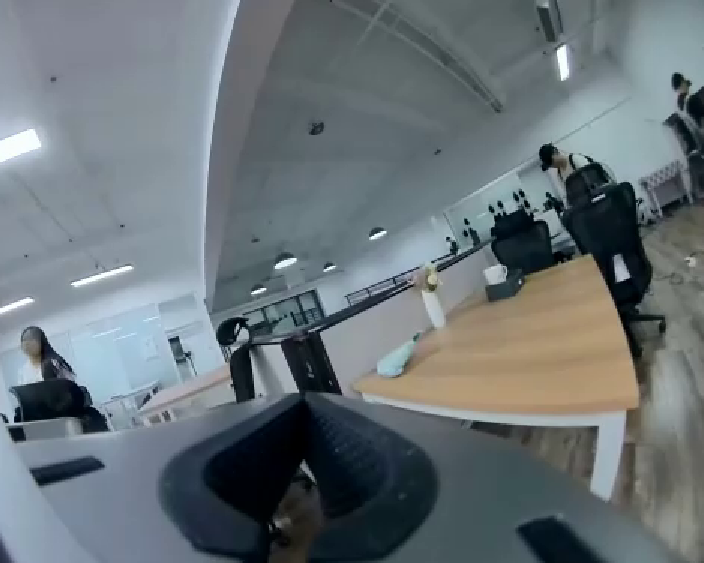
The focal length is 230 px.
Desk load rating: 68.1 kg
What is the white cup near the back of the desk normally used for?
It is normally used for holding drinks.

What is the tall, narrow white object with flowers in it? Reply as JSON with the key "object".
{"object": "vase"}

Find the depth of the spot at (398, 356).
2.6 ft.

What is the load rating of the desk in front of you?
68.1 kg

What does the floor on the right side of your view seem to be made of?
It seems to be made of wood or wood-look planks.

